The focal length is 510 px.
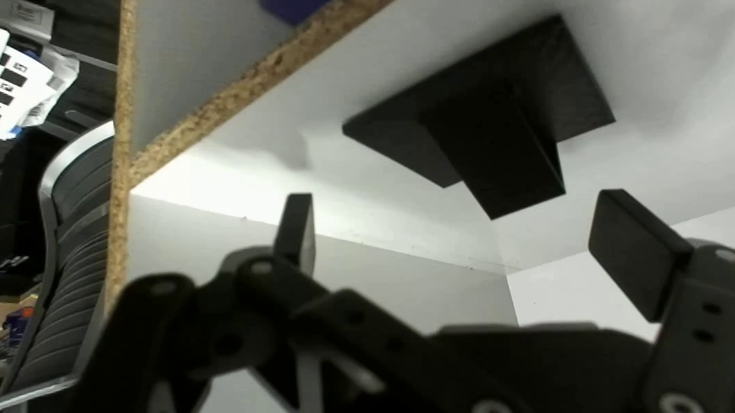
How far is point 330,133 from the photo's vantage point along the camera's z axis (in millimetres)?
162

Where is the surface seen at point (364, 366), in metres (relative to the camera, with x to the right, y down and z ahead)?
(0.000, 0.025, 0.080)

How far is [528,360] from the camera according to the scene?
87 mm

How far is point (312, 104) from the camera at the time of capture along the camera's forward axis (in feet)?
0.485

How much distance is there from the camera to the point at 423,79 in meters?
0.142

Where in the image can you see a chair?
[78, 247]

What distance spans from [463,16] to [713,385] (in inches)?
3.62

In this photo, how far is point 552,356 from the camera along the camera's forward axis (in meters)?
0.087

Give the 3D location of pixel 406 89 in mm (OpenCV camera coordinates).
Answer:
(11, -34, 145)

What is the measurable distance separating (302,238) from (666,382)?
0.083m

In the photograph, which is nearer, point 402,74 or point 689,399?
point 689,399

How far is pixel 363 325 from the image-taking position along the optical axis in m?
0.085

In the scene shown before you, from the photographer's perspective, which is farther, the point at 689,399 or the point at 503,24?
the point at 503,24

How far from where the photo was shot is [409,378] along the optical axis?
2.91 inches

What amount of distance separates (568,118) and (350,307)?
0.360 ft

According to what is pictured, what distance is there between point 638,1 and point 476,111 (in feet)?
0.159

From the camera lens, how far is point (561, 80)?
14.4 cm
